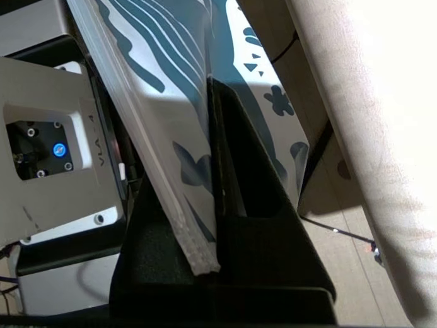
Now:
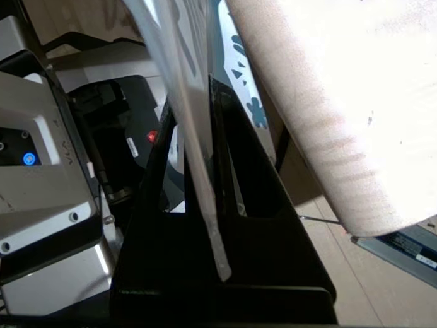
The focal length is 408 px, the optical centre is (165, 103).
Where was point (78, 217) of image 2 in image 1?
[104, 220]
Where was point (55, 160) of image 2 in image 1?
[87, 161]
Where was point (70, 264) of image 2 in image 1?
[91, 268]
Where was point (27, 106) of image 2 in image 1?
[63, 103]
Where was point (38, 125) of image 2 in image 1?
[73, 121]
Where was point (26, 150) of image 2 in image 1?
[57, 140]
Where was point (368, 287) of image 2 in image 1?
[384, 309]
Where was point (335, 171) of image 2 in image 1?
[414, 263]
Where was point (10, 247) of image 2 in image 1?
[31, 239]
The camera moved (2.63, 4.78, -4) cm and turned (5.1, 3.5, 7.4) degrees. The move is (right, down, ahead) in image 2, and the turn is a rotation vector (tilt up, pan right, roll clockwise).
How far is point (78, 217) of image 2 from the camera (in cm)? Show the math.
Match in image 1: (104, 220)
Lens distortion: small
With the camera's turn undone = (104, 220) rotated by (-5.1, -3.5, -7.4) degrees = (95, 271)
Disparity in y = 271 - 217 = 54 px
Pixels from centre = 271 - 103 = 168 px
Depth = (focal length · move down - pixels from centre · move ahead) / disparity = (408 · 4.78 - 168 · (-4)) / 54 = (1950.24 - (-672)) / 54 = 2622.24 / 54 = 48.6 cm
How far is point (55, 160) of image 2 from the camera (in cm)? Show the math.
Match in image 1: (87, 161)
Lens distortion: small
With the camera's turn undone = (87, 161) rotated by (-5.1, -3.5, -7.4) degrees = (70, 211)
Disparity in y = 211 - 160 = 51 px
Pixels from centre = 211 - 103 = 108 px
Depth = (focal length · move down - pixels from centre · move ahead) / disparity = (408 · 4.78 - 108 · (-4)) / 51 = (1950.24 - (-432)) / 51 = 2382.24 / 51 = 46.7 cm
